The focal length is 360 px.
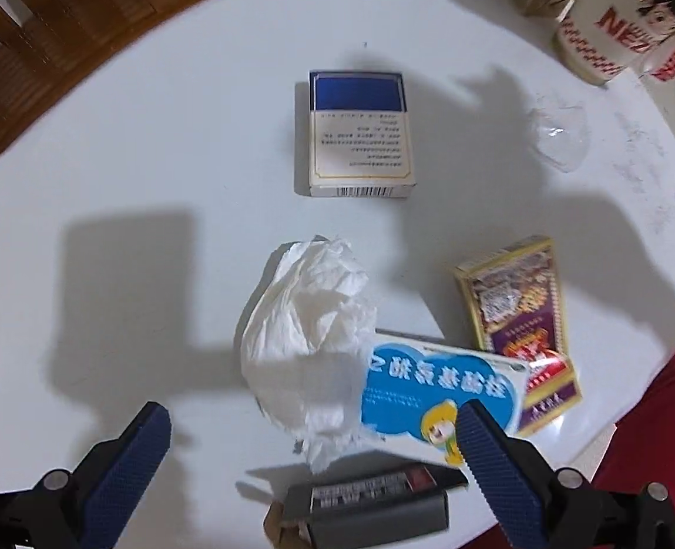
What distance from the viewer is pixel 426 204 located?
0.216 m

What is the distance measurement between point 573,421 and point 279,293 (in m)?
0.224

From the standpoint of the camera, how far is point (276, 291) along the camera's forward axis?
19.5cm

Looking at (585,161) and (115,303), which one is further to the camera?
(585,161)

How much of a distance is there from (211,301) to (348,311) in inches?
3.32

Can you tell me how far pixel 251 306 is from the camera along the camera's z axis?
20.6cm

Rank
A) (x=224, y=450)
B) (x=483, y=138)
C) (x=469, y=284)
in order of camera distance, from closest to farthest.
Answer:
(x=469, y=284) < (x=224, y=450) < (x=483, y=138)

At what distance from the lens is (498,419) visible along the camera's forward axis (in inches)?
6.22

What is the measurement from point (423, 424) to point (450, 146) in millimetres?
172

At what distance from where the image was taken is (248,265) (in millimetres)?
209

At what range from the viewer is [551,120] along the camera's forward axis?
0.747 feet

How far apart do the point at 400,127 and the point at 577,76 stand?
0.203m

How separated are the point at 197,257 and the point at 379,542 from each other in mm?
193

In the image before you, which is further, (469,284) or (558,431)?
(558,431)

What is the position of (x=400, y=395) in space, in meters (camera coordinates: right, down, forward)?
(0.032, 0.059, 0.168)

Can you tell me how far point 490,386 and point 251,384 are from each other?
12.8 centimetres

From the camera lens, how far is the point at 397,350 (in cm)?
17.4

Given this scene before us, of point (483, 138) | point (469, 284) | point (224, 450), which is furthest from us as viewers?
point (483, 138)

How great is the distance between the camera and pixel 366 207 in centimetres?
21.5

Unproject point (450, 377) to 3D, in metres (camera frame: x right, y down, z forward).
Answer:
(0.056, 0.049, 0.166)

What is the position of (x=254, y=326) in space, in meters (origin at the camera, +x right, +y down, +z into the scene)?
(-0.046, 0.029, 0.194)

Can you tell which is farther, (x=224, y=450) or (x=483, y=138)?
(x=483, y=138)

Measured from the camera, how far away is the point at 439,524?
146mm
